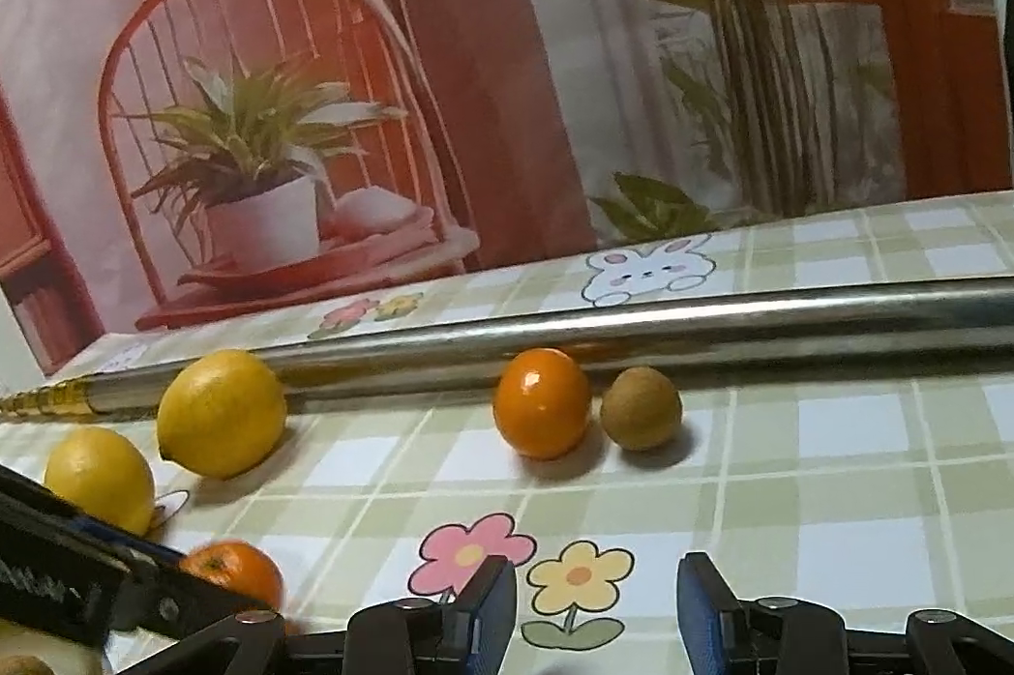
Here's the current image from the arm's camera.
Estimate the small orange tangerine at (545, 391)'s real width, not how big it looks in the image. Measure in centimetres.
Looks like 3.4 cm.

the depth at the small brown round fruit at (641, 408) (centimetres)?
23.4 cm.

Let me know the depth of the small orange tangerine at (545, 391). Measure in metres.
Somewhere near 0.244 m.

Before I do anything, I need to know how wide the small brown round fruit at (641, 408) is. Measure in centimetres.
Around 2.7 cm, I'd say.

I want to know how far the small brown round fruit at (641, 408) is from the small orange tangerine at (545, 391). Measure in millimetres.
Just about 34 mm.

